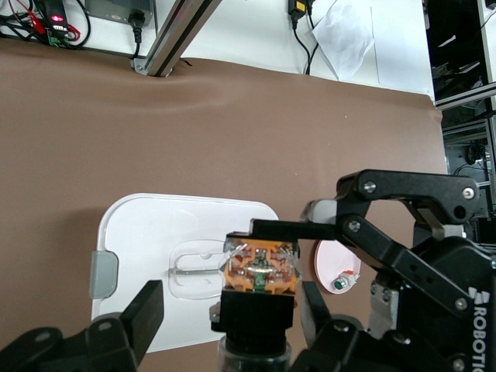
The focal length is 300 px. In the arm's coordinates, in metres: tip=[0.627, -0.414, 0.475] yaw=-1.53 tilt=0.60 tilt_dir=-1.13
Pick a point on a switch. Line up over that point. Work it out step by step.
Switch: pixel (260, 268)
Spot straight below the gripper: (231, 302)
Gap right in the image ≈ 0.003 m
Gap up in the image ≈ 0.021 m
Image right, in the arm's axes = (cos(yaw), sin(yaw)) = (cos(-1.53), sin(-1.53)) = (0.041, -0.999)
Image up, in the arm's axes = (-sin(yaw), cos(yaw)) = (0.999, 0.041)
Move = gap right × image right + gap up × image up = 0.003 × (0.041, -0.999) + 0.021 × (0.999, 0.041) = (0.021, -0.002) m
Goal = tip + move = (0.627, -0.414) + (0.021, -0.002) = (0.648, -0.416) m
Distance to move = √(0.021² + (-0.002)²) = 0.021 m
Lined up to begin with (within 0.02 m)? 0.021 ≥ 0.02, so no
